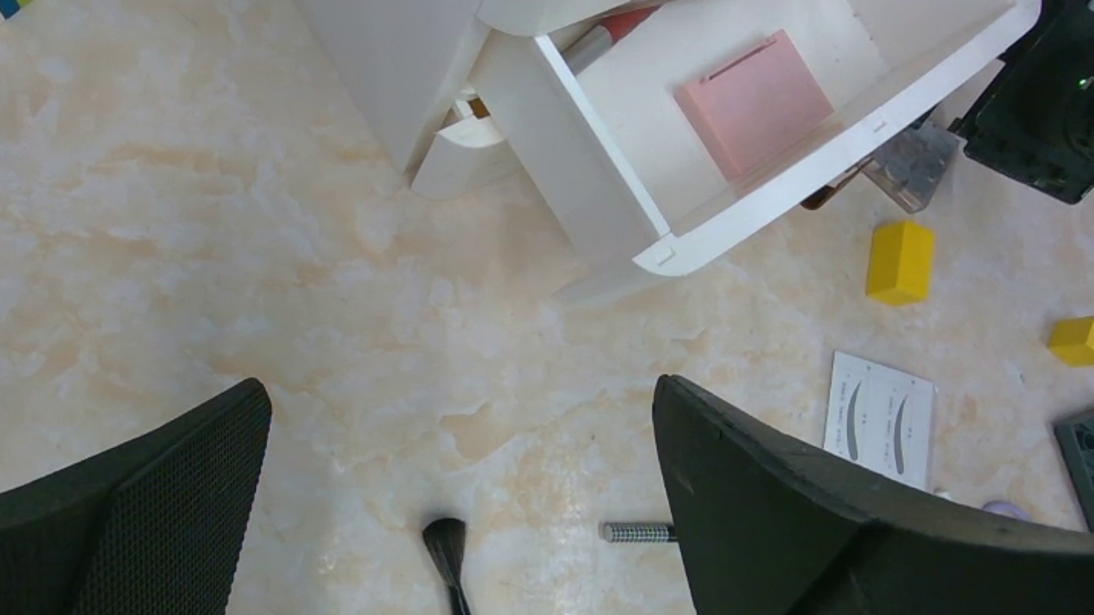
Sanity check: how long is the yellow block at x=898, y=276 really?
(1) 0.024 m (2) 0.037 m (3) 0.057 m
3
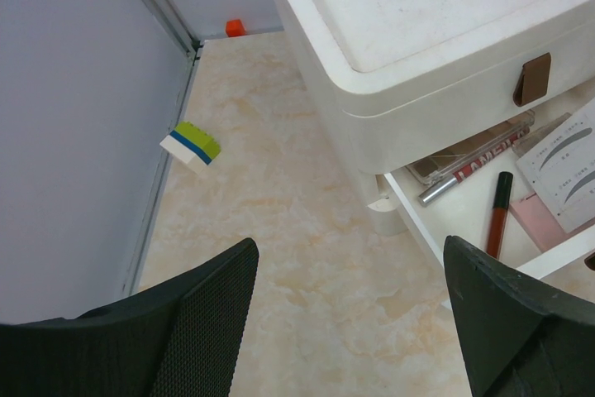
Sanity check: how long is the yellow-and-blue block at x=190, y=144 really?
(1) 0.138 m (2) 0.037 m (3) 0.071 m
3
